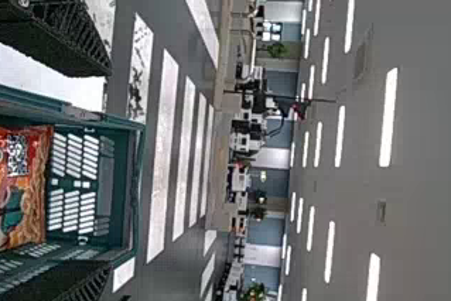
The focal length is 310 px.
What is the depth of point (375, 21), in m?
4.879
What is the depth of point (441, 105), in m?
2.831
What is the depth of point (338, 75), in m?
6.932
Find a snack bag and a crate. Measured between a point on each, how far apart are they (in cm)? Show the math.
Snack bag: pixel (10, 151), depth ≈ 36.0 cm
Crate: pixel (96, 147), depth ≈ 47.0 cm
Offset in the image plane ≈ 5.7 cm
Depth offset = 47.0 - 36.0 = 11.0 cm
Straight-line distance = sqrt(offset in the image plane^2 + depth offset^2) = sqrt(5.7^2 + 11.0^2) = 12.4 cm
